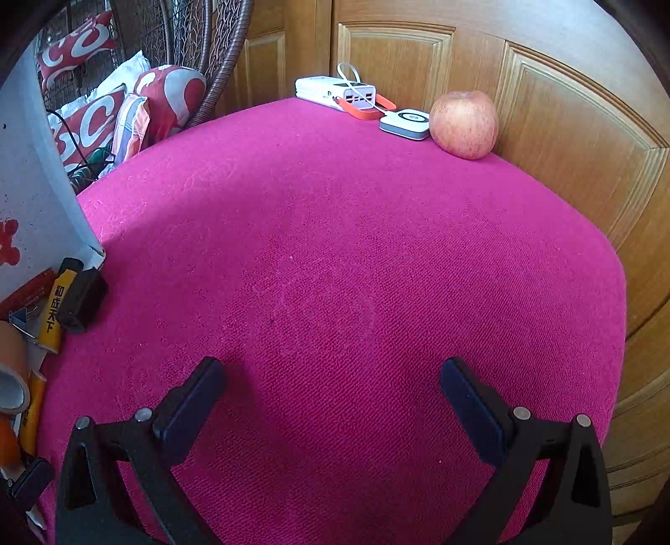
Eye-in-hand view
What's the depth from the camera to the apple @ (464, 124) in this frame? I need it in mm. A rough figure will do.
197 mm
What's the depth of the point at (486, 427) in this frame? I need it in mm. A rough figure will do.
62 mm
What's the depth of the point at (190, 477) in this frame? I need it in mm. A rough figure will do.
76 mm
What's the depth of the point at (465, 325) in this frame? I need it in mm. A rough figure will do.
122 mm
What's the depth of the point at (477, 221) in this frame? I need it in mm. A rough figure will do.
171 mm
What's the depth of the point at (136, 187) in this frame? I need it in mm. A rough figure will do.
215 mm
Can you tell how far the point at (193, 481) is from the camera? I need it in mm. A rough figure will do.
75 mm
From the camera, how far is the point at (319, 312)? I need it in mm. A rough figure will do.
128 mm
